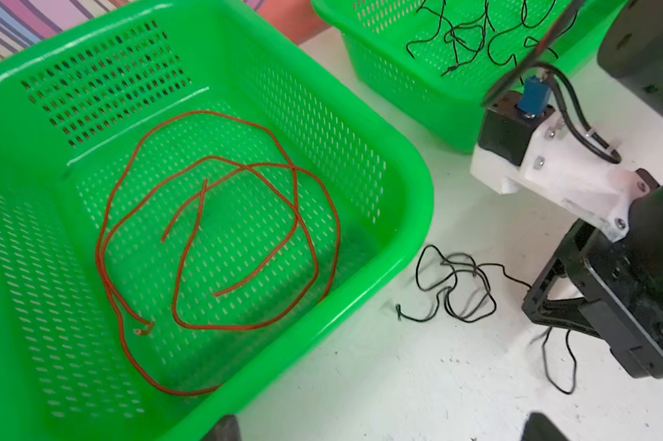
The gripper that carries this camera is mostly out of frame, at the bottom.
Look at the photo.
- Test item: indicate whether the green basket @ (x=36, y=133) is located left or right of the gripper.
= left
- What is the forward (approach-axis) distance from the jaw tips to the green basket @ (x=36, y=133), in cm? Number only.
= 30.2
